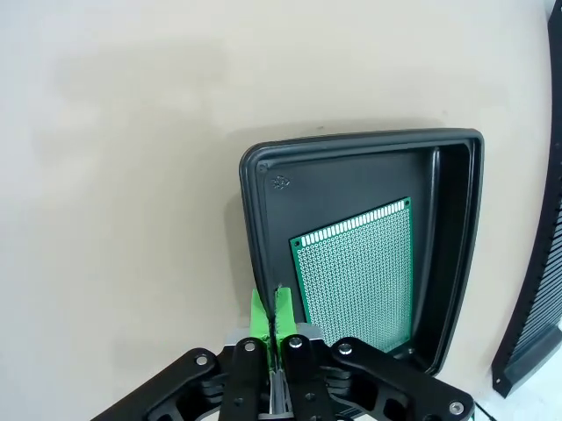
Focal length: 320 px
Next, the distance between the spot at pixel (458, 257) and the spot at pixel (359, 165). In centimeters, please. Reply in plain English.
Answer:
Looks like 8.5 centimeters.
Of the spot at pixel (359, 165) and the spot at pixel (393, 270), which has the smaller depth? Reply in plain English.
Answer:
It's the spot at pixel (359, 165).
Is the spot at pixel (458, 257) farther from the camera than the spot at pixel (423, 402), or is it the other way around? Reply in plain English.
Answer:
The more distant is the spot at pixel (458, 257).
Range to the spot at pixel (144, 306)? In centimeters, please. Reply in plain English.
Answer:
Close to 14.7 centimeters.
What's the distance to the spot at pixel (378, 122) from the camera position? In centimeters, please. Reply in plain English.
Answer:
Its depth is about 15.9 centimeters.
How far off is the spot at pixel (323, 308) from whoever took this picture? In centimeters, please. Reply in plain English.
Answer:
Roughly 16.7 centimeters.
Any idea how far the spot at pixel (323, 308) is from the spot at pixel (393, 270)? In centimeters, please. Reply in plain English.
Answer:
Looks like 4.7 centimeters.
